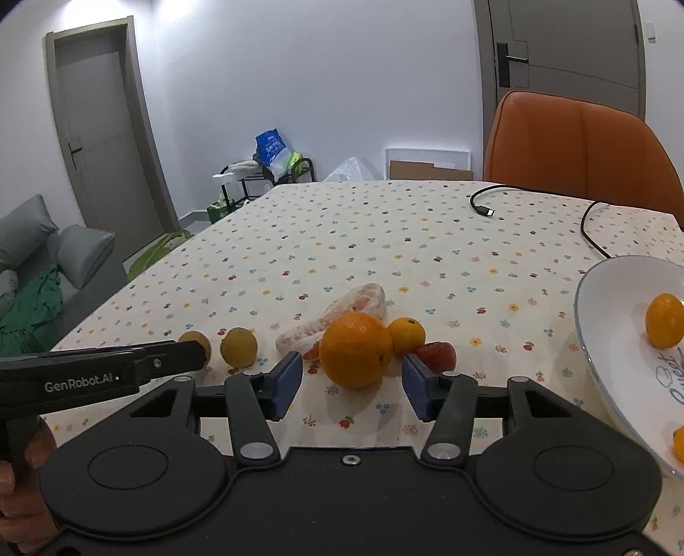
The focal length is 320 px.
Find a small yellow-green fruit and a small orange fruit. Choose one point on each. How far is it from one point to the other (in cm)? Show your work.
Small yellow-green fruit: pixel (238, 344), depth ≈ 19.7 cm
Small orange fruit: pixel (355, 350), depth ≈ 16.7 cm
Offset in the image plane ≈ 7.6 cm
Depth offset = 19.7 - 16.7 = 3.0 cm
Distance = √(offset in the image plane² + depth offset²) = √(7.6² + 3.0²) = 8.2 cm
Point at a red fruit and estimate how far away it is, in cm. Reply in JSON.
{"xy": [438, 356], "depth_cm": 17.2}
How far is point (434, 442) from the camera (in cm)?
6.0
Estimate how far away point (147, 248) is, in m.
2.353
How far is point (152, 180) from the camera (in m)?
2.196
